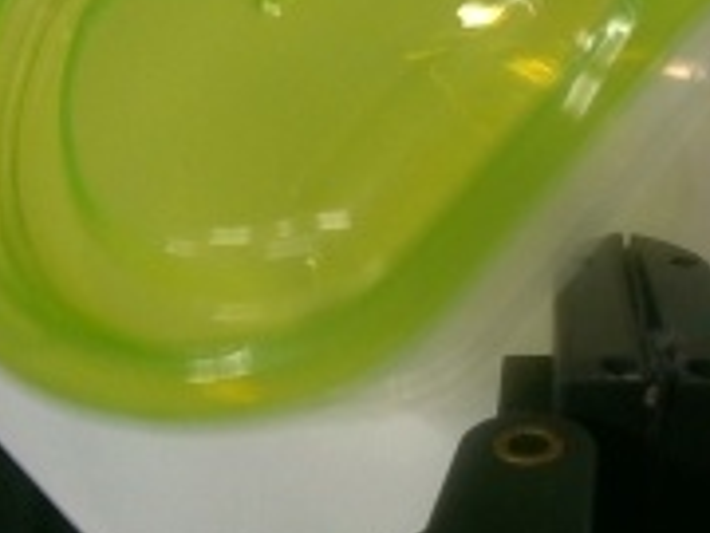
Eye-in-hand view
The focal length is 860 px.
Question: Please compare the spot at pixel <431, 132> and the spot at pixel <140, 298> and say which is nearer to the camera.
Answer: spot at pixel <431, 132>

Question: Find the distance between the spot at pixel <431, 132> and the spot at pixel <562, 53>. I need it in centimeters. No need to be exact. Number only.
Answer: 3

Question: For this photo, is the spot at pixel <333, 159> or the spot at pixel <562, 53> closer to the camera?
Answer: spot at pixel <562, 53>

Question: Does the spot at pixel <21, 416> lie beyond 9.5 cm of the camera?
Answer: Yep

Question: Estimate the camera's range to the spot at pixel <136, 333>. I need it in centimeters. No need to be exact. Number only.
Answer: 18

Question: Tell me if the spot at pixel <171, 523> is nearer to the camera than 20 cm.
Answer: Yep

